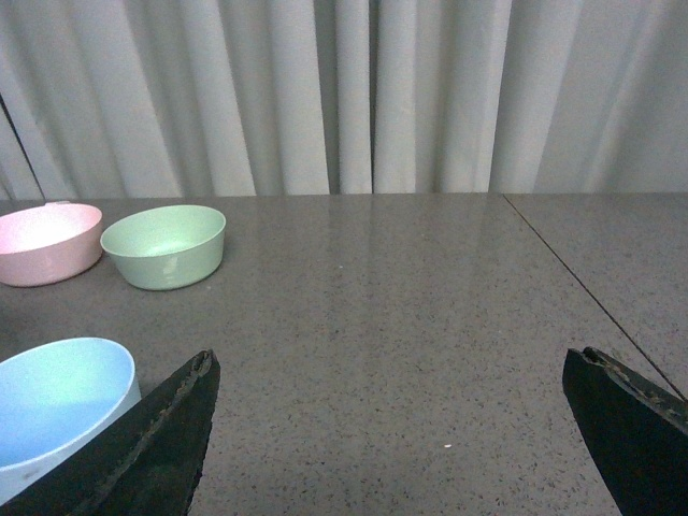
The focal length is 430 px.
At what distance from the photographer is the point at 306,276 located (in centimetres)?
42.9

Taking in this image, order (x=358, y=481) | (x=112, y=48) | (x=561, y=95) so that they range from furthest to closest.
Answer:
1. (x=561, y=95)
2. (x=112, y=48)
3. (x=358, y=481)

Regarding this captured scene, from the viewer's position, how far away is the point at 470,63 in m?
0.550

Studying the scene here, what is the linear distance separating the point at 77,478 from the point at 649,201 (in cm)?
73.2

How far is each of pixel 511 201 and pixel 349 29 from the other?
315mm

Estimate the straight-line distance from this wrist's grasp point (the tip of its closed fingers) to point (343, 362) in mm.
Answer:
226

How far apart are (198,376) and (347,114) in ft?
1.803

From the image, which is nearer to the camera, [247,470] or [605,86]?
[247,470]

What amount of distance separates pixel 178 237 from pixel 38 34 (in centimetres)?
33.0

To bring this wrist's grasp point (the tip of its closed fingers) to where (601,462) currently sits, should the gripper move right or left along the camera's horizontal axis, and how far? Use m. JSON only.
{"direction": "right", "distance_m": 0.045}

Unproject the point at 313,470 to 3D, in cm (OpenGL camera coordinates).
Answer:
(-1.8, -11.9, -24.4)

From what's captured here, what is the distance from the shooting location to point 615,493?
3.36 inches

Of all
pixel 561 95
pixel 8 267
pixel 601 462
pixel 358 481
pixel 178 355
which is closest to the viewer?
pixel 601 462

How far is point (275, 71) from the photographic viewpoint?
1.833ft

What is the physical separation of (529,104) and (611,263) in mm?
254

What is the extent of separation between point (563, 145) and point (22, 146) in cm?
78.2

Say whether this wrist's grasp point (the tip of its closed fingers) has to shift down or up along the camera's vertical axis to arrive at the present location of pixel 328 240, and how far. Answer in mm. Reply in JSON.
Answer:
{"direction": "up", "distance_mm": 49}

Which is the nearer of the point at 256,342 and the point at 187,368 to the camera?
the point at 187,368

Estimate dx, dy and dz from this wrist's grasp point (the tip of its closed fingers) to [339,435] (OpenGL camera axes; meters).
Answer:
(-0.011, -0.085, -0.164)

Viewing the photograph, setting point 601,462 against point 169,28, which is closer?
point 601,462

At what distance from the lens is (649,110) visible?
1.972ft

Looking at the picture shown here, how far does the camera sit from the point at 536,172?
0.640m

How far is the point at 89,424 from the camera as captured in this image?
246 mm

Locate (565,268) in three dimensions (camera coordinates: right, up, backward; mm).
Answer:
(229, -5, -442)

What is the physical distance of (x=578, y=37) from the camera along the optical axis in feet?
1.794

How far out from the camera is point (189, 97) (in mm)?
584

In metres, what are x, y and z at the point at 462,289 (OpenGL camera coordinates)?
(0.112, -0.025, -0.407)
